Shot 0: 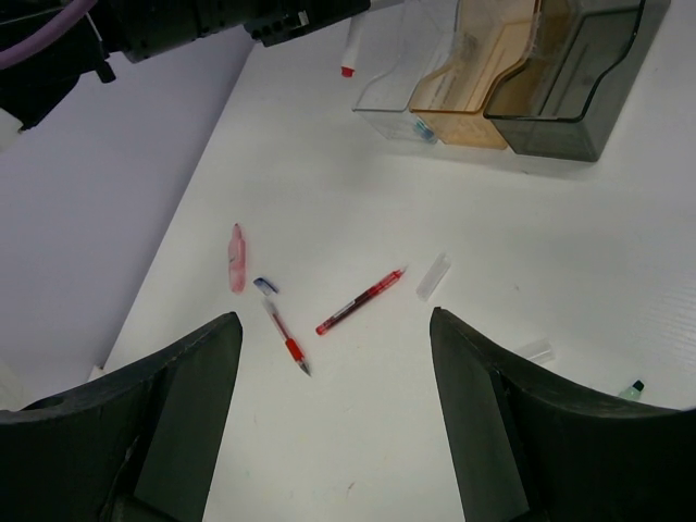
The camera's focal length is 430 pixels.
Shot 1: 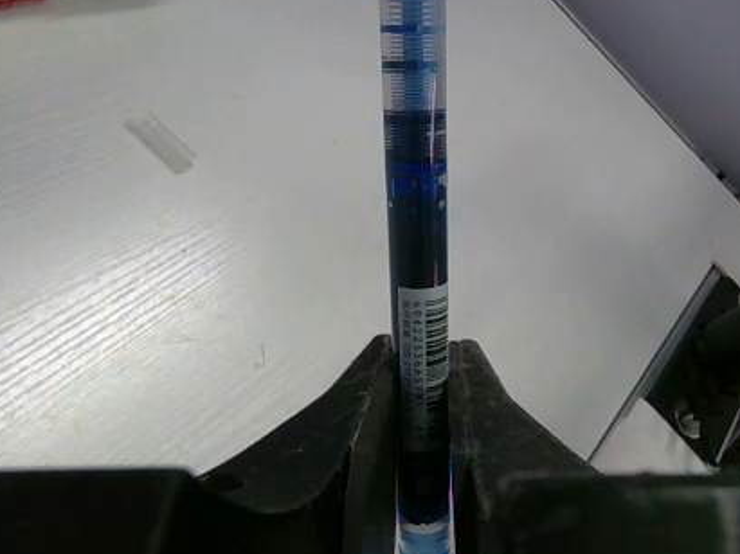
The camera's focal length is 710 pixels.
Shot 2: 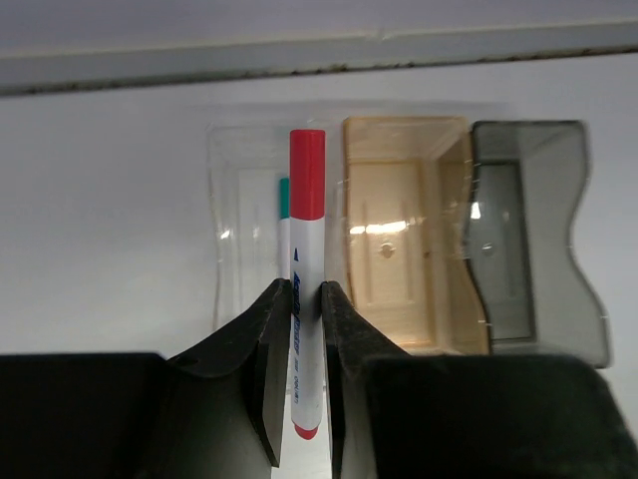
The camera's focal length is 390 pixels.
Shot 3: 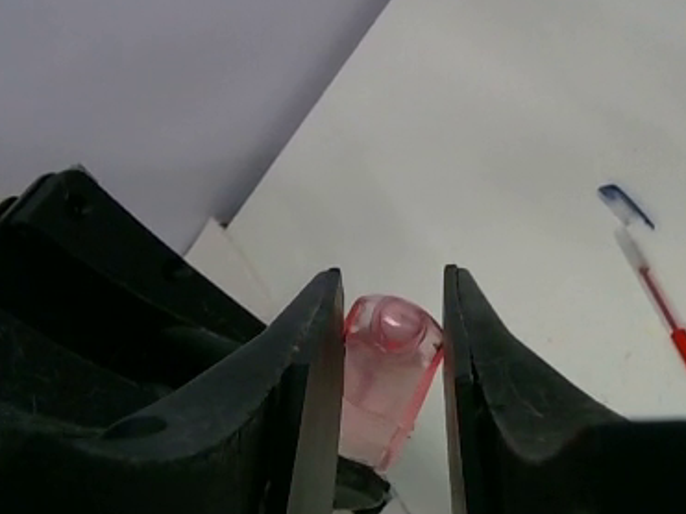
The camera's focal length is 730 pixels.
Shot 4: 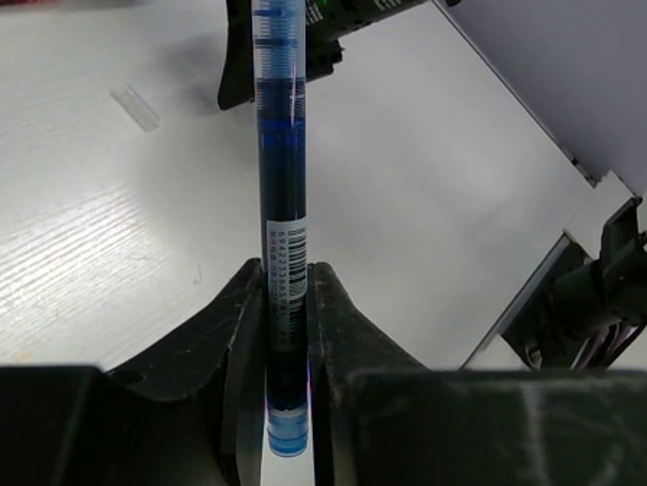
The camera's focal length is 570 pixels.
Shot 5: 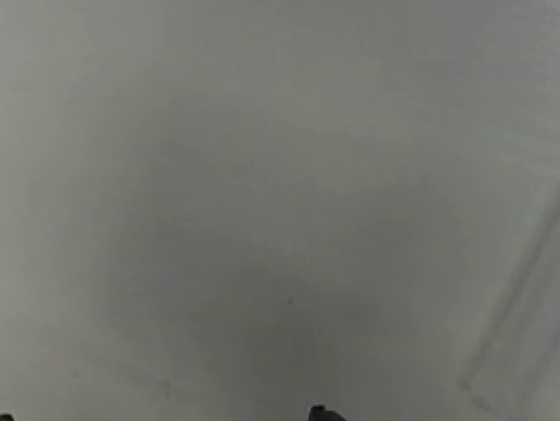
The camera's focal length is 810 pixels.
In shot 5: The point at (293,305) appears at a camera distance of 17.0 centimeters.
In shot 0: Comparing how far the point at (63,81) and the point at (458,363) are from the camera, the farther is the point at (63,81).
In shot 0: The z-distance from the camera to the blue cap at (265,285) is 54.9 centimeters.
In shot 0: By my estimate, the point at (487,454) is 8.8 centimeters from the camera.
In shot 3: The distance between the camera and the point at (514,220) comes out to 54.5 centimeters.
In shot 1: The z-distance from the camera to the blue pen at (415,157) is 10.6 centimeters.
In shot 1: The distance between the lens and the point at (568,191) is 60.2 centimeters.
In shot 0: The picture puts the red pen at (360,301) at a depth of 43.6 centimeters.
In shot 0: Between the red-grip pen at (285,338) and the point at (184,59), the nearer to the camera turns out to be the red-grip pen at (285,338).
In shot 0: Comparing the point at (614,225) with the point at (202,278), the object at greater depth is the point at (202,278).
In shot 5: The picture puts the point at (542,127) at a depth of 15.4 centimeters.
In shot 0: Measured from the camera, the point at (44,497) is 5.8 centimeters away.
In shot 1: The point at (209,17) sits 52.0 centimeters from the camera.
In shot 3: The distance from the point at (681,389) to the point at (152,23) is 53.1 centimeters.
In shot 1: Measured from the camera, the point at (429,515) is 12.5 centimeters away.
